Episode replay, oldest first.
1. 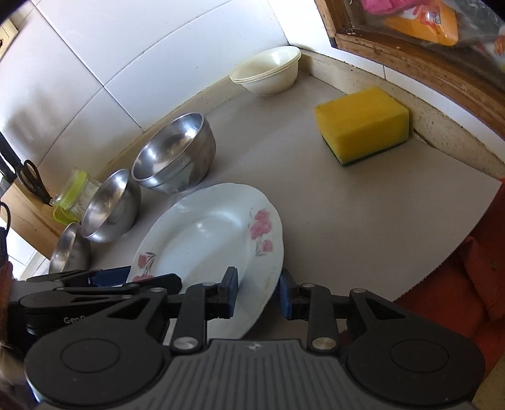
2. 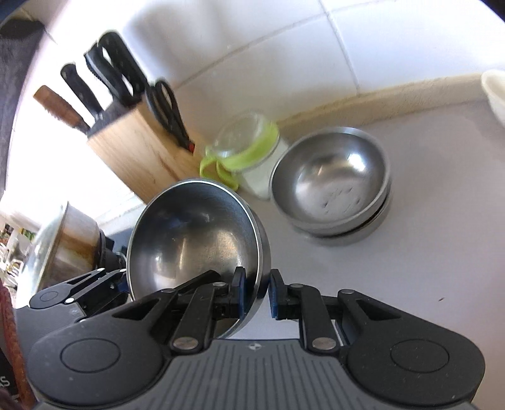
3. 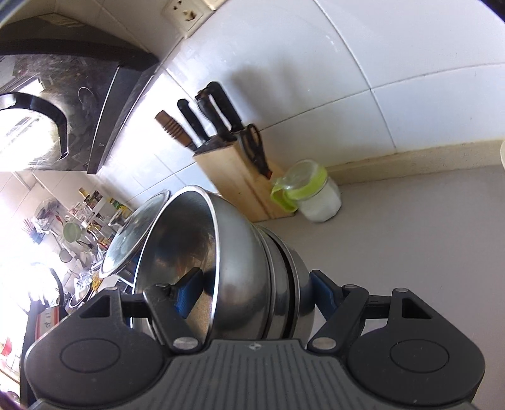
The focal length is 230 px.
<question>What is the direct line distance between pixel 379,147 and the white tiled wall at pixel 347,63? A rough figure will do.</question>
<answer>16 cm</answer>
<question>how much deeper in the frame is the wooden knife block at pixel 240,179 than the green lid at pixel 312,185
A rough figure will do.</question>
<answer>9 cm</answer>
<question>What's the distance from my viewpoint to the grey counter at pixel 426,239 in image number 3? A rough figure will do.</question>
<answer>26 cm</answer>
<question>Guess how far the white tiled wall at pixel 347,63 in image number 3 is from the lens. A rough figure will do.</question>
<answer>27 cm</answer>
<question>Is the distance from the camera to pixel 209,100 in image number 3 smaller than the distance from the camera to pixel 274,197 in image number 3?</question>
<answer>yes</answer>
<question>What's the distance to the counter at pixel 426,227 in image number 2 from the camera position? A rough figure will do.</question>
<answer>19 cm</answer>
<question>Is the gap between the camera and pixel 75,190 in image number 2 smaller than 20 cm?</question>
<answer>no</answer>
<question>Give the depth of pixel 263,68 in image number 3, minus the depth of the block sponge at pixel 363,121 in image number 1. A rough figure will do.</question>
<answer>17 cm</answer>
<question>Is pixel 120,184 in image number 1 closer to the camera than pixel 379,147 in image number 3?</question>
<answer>yes</answer>
